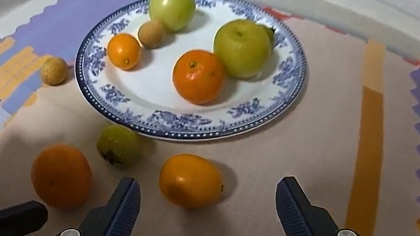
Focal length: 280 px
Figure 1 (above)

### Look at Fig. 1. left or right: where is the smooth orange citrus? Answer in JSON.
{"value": "left"}

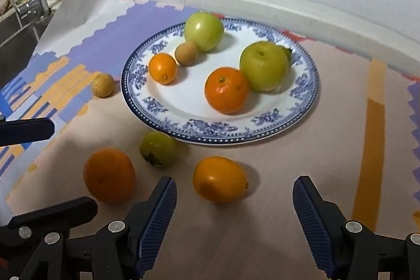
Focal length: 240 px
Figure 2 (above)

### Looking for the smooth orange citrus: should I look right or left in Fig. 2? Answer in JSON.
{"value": "left"}

